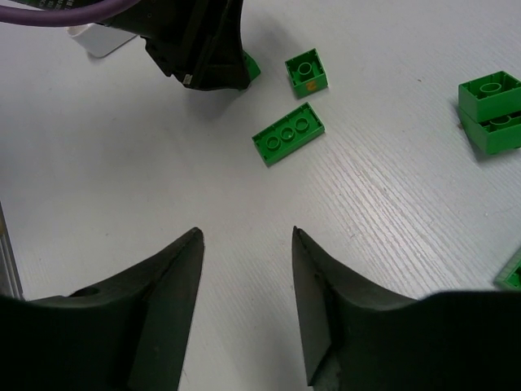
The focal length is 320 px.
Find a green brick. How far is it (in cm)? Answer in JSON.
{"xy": [294, 130], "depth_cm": 30.5}
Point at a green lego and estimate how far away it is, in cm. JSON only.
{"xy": [306, 72], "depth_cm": 31.4}
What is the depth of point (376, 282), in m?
0.26
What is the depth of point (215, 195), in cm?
32.5
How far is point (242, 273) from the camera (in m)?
0.30
